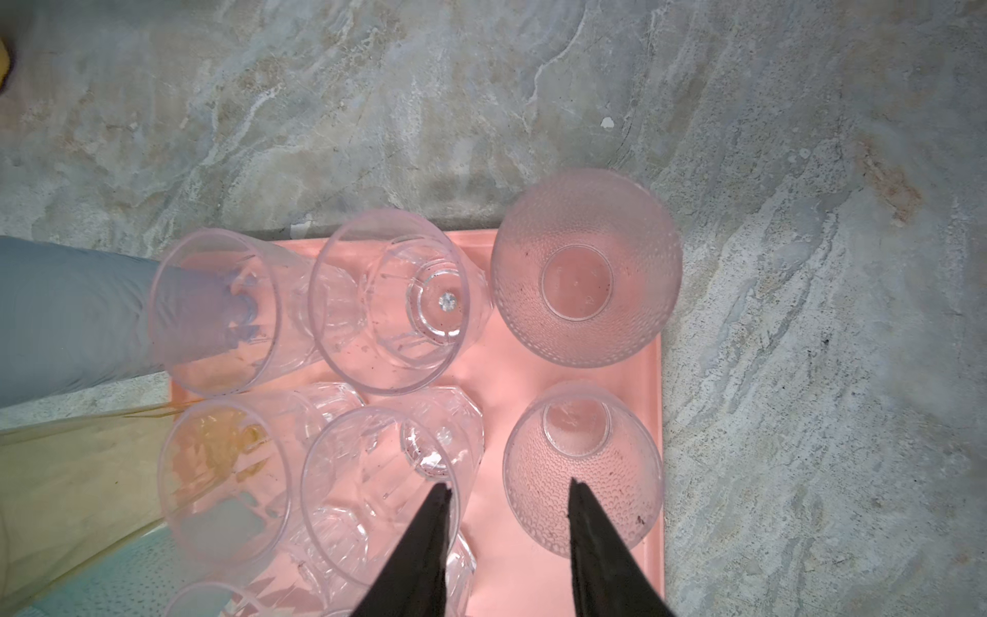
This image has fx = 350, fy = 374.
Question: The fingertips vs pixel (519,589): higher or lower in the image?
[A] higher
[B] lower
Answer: A

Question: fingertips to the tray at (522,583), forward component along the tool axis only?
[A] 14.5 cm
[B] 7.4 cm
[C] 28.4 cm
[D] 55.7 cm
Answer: B

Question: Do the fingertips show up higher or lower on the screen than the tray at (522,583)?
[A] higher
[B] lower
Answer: A

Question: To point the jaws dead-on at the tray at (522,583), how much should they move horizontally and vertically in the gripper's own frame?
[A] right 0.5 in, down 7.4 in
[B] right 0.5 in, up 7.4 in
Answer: A

